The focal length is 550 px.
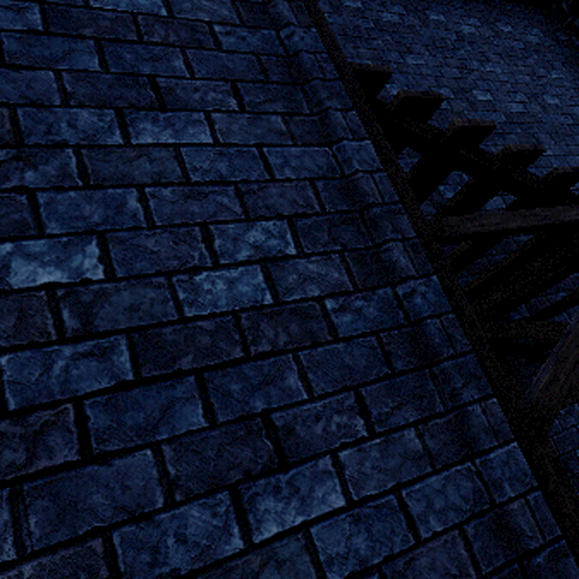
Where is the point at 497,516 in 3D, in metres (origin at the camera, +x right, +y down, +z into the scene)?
(0.76, 0.83, 2.00)

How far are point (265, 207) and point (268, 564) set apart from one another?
4.32ft

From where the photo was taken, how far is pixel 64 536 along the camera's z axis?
1448 millimetres

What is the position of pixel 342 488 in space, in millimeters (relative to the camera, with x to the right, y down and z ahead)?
(178, 660, 1812)

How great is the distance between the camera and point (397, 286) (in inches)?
91.7

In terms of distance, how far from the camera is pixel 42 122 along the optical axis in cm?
203

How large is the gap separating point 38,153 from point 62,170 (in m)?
0.10

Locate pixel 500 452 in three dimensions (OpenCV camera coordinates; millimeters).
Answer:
(814, 626, 2090)

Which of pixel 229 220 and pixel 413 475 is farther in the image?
pixel 229 220

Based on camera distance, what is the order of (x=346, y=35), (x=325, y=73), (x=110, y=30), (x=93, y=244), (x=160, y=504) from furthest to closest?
1. (x=346, y=35)
2. (x=325, y=73)
3. (x=110, y=30)
4. (x=93, y=244)
5. (x=160, y=504)

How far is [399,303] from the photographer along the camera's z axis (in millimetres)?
2298

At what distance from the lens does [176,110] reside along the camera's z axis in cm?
231

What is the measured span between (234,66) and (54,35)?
77cm

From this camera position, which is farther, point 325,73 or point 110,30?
point 325,73

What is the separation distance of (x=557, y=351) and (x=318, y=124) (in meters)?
1.64

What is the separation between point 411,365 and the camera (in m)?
2.17

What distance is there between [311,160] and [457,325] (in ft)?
3.19

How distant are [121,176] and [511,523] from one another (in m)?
1.92

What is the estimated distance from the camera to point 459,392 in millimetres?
2146

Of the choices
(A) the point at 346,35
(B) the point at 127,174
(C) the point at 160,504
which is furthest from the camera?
(A) the point at 346,35

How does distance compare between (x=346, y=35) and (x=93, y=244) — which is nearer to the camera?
(x=93, y=244)

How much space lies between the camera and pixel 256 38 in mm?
2751

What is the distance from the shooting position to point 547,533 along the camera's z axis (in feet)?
6.56
